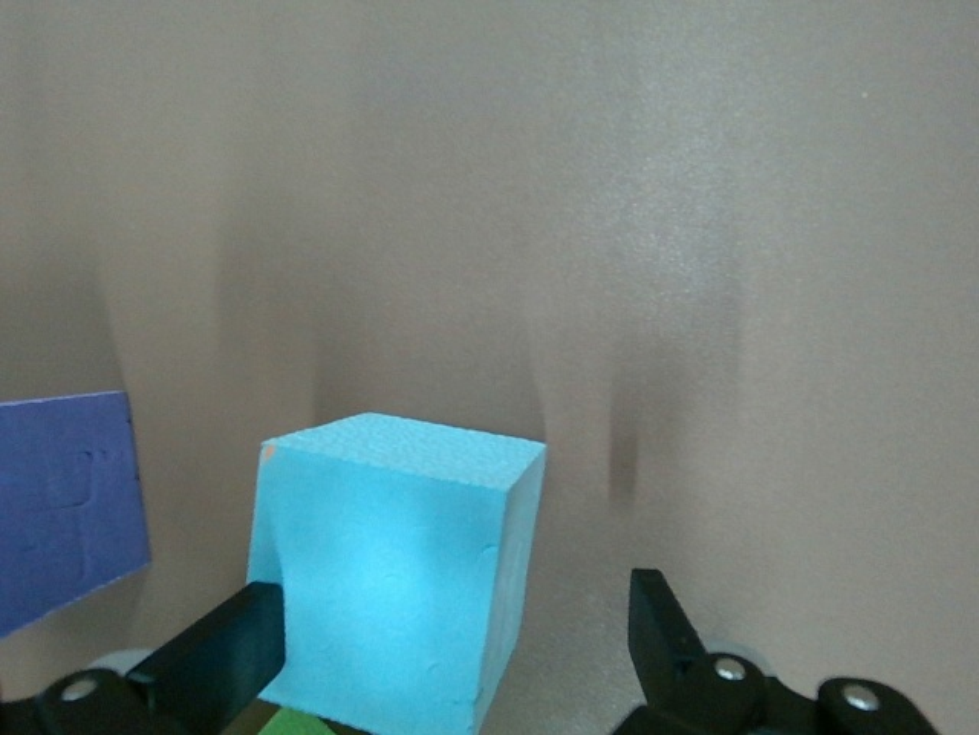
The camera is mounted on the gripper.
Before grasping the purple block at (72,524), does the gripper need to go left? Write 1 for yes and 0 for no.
1
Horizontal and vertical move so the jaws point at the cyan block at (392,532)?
1.2 centimeters to the left / 3.0 centimeters up
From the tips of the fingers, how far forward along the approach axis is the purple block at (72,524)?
Roughly 1.6 centimeters
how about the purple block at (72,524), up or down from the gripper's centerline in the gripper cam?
Up
